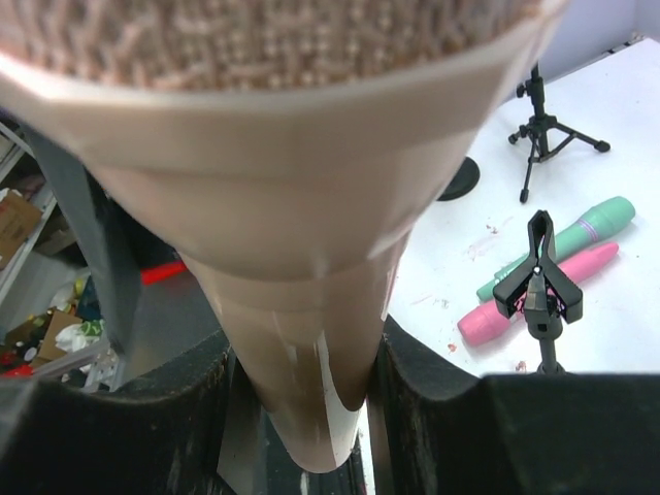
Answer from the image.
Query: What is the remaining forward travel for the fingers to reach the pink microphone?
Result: 18.4 cm.
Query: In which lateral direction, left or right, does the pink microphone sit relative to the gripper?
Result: Right.
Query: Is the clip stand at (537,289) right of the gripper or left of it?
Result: Right.
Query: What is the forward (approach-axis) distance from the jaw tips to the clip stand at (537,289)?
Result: 6.5 cm.
